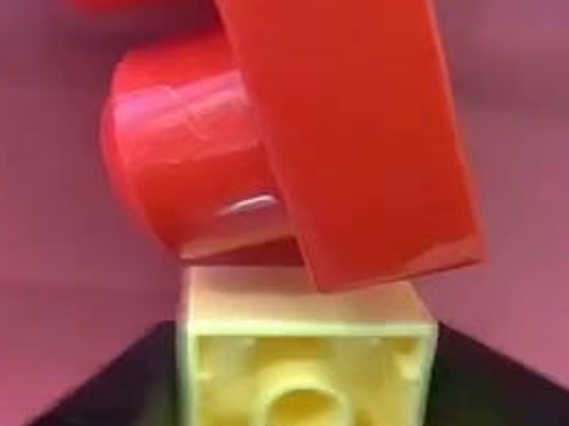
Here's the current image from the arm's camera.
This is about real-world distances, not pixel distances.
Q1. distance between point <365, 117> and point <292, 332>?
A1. 34 mm

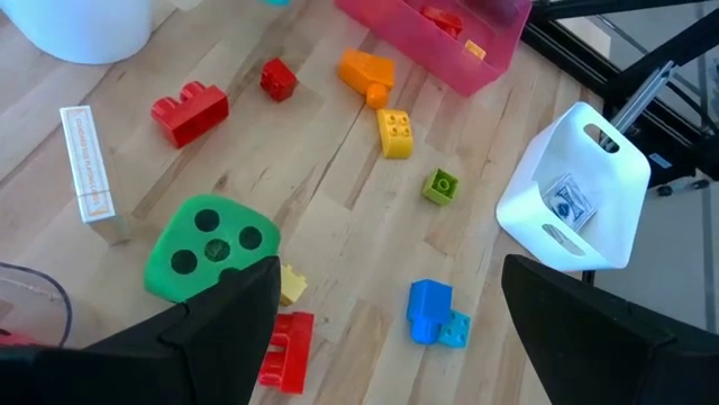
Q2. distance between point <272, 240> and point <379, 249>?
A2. 146 mm

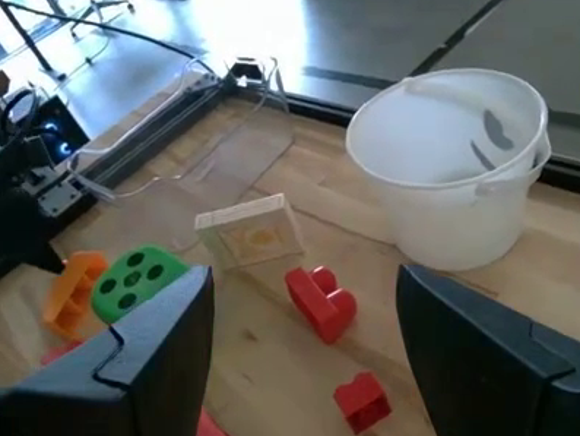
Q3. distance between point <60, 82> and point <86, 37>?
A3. 661 mm

